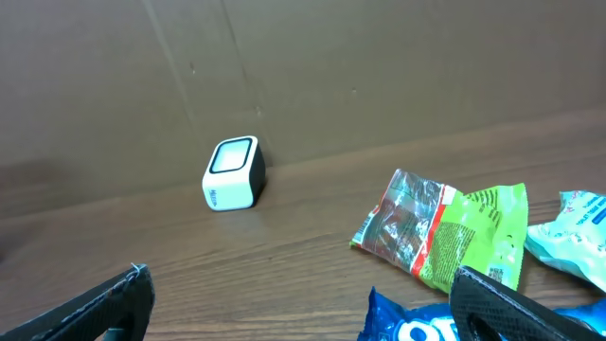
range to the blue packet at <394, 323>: 0.229 meters
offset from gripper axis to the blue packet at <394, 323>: 0.070 meters right, 0.130 meters down
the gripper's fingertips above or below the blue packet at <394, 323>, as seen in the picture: above
